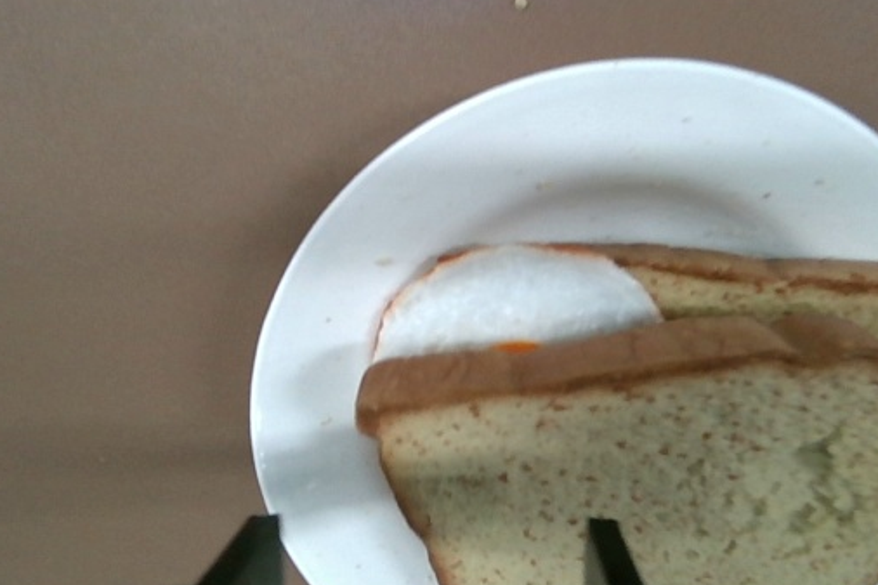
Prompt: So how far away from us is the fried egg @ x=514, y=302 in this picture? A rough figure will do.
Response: 8 inches

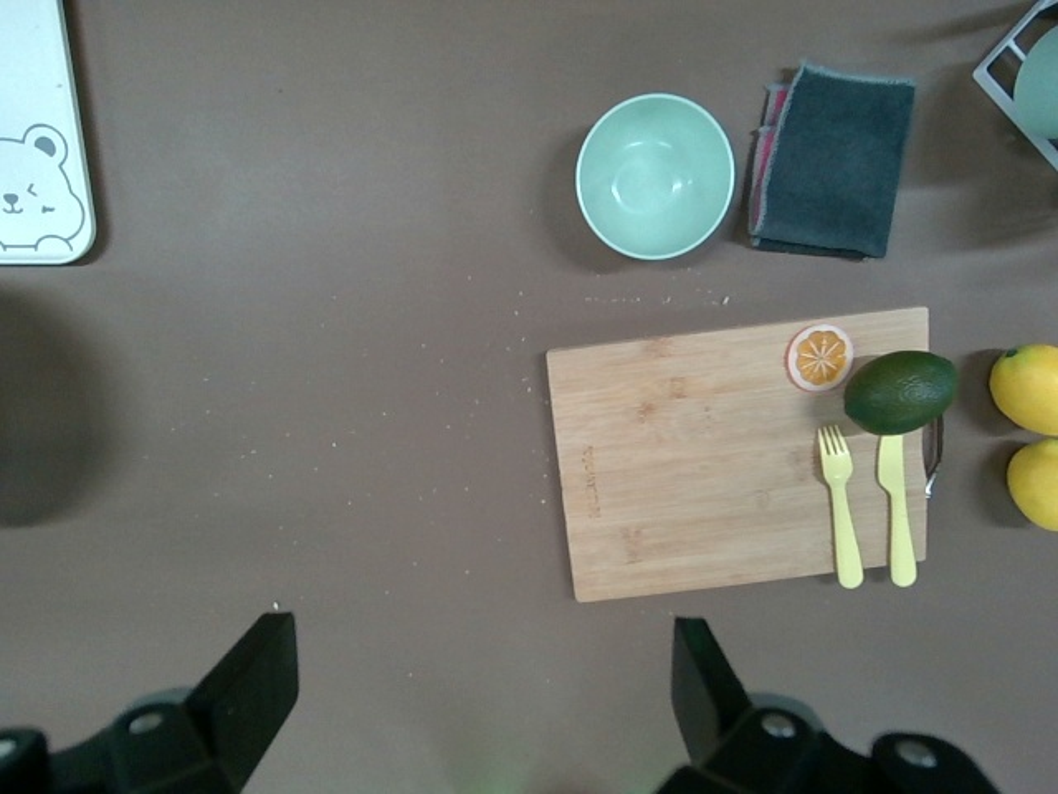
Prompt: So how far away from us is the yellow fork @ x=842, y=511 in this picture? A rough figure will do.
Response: 22 inches

